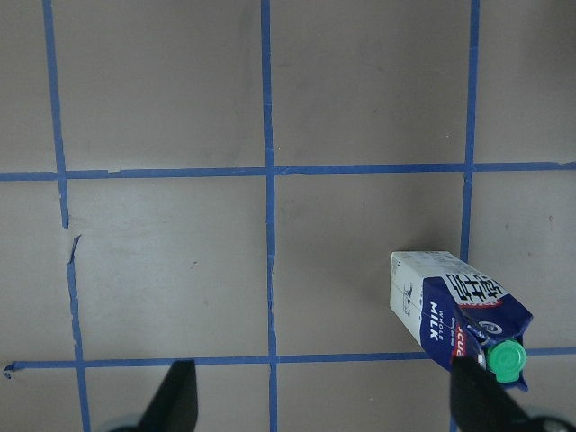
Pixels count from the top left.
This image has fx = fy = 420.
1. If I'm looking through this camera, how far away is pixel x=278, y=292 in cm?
Somewhere near 51.9 centimeters.
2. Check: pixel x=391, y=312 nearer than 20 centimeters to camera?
no
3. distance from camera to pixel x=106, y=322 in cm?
The camera is 52.1 centimeters from pixel x=106, y=322.
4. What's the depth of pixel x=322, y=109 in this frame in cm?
48.4 centimeters, roughly.
